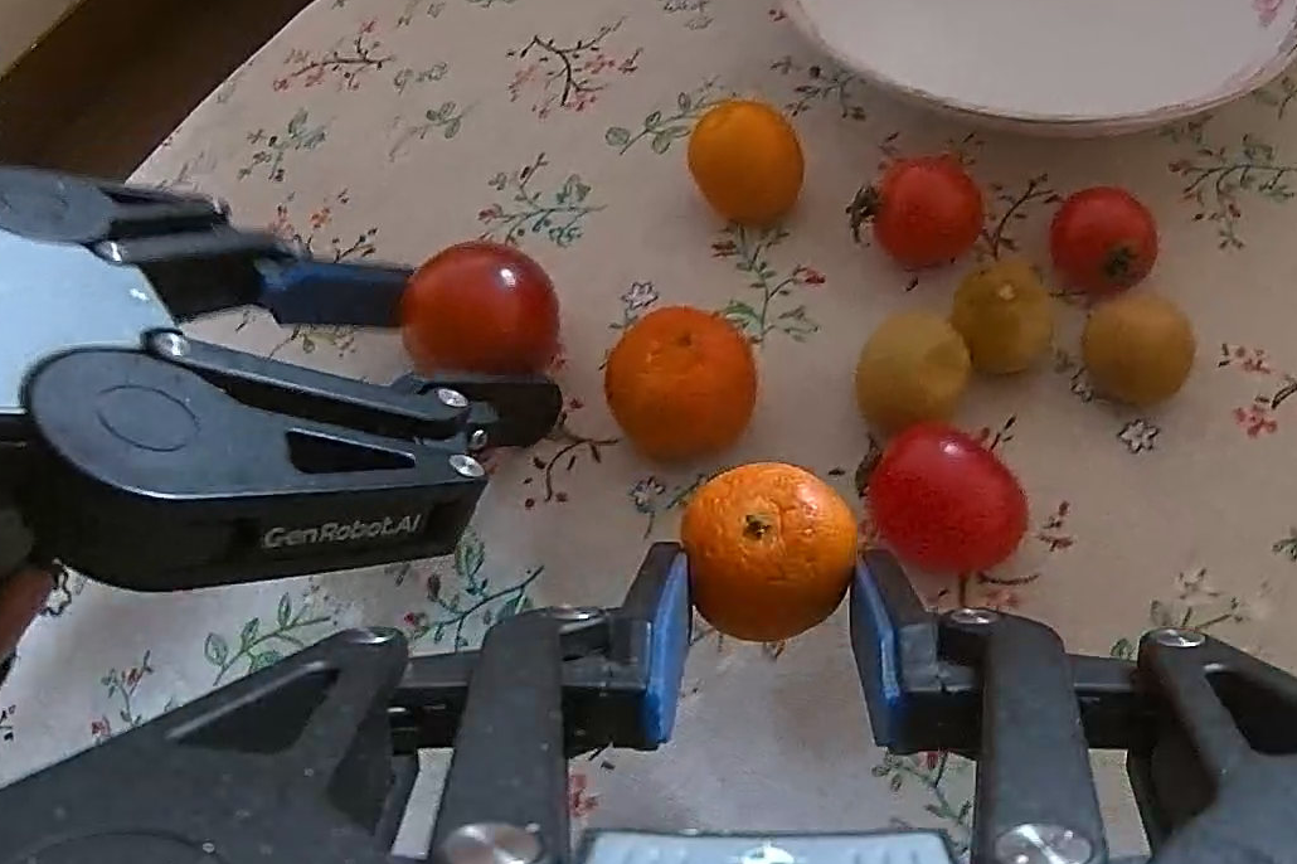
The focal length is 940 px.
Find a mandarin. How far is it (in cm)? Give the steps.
Location: (683, 367)
Edge pixels: (673, 306), (688, 459)
Apparent size = √((688 − 673)² + (459 − 306)²) = 154 px
Real size ≈ 3.6 cm
Depth = focal length × real size ÷ apparent size = 940 × 3.6 ÷ 154 = 22.0 cm
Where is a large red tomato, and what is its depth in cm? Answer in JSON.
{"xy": [1103, 231], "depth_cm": 22.1}
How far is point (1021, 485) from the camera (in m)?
0.210
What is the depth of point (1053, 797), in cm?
6.3
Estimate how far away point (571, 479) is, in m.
0.230
